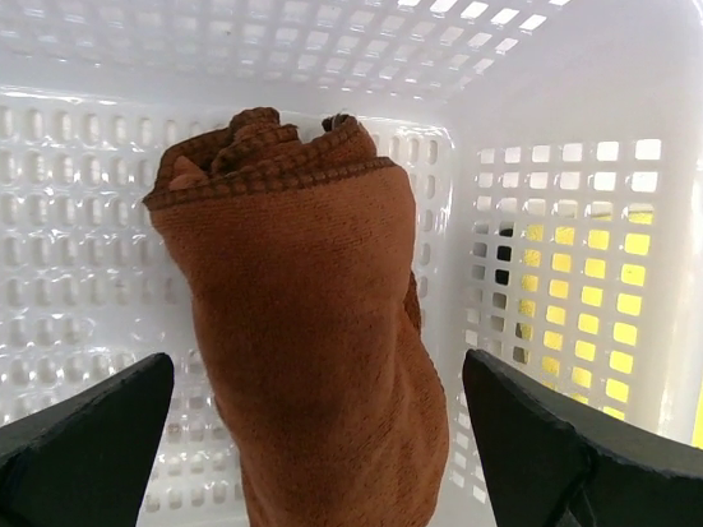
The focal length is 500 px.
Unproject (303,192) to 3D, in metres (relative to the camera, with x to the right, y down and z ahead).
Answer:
(-0.013, -0.020, 0.138)

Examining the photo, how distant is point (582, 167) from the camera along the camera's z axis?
0.187 meters

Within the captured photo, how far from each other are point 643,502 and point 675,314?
125mm

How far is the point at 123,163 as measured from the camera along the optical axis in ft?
0.630

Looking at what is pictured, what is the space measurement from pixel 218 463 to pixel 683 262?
201 millimetres

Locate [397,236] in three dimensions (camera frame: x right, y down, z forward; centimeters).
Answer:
(1.5, -0.9, 16.3)

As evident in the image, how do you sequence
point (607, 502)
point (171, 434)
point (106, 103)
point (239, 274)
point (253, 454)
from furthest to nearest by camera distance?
point (171, 434)
point (106, 103)
point (253, 454)
point (239, 274)
point (607, 502)

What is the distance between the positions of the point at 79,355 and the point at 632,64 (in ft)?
0.741

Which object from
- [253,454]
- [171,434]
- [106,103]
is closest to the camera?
[253,454]

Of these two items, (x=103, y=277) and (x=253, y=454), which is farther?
(x=103, y=277)

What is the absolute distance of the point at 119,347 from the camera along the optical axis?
202mm

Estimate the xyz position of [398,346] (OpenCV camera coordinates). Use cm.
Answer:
(1.7, 3.0, 18.1)

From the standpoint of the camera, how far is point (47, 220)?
18.7 centimetres

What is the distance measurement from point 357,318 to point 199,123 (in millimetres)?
106

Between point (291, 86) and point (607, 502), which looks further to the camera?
point (291, 86)

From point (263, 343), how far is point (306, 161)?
0.178 ft

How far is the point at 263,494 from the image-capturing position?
17.2cm

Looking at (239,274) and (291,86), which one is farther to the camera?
(291,86)

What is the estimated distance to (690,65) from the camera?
148 millimetres

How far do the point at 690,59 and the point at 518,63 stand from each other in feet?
0.169

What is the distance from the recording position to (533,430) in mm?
95

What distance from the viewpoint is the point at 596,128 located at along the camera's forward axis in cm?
17.7

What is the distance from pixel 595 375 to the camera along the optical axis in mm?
187
